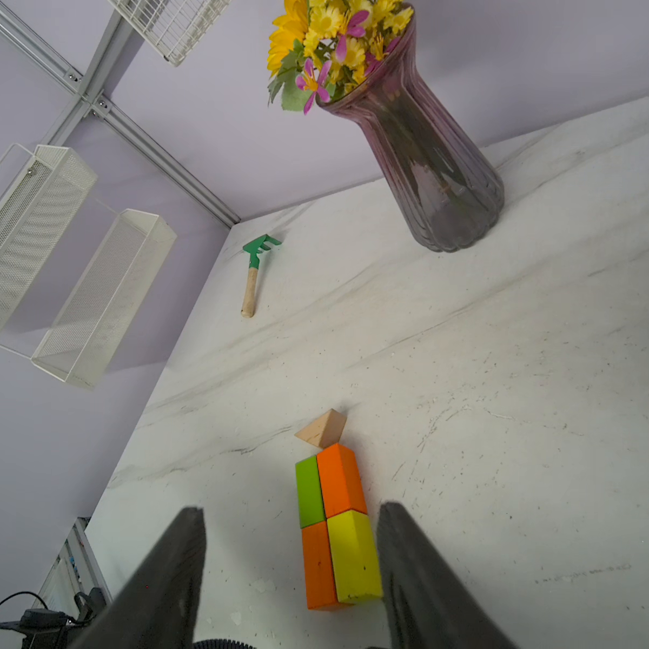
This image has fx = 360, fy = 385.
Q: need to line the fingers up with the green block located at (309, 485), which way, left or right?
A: From the hand's current position, the green block located at (309, 485) is to the right.
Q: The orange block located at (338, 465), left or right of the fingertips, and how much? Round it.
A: Lining my fingers up with the orange block located at (338, 465) takes a sideways move of 5 cm right.
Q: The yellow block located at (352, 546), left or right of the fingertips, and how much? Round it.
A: Seen from the wrist camera, the yellow block located at (352, 546) is offset from the fingertips by 6 cm right.
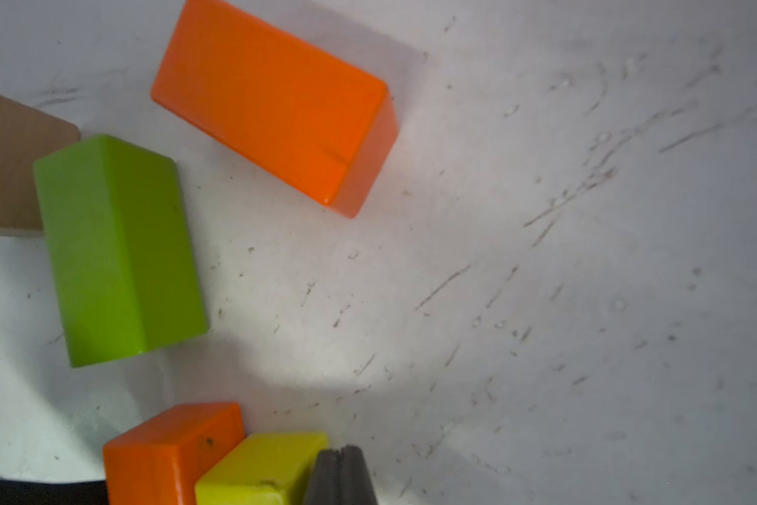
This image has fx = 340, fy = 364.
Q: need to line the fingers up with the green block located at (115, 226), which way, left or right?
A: From the hand's current position, the green block located at (115, 226) is to the left.
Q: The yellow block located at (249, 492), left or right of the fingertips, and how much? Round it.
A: Lining my fingers up with the yellow block located at (249, 492) takes a sideways move of 2 cm left.
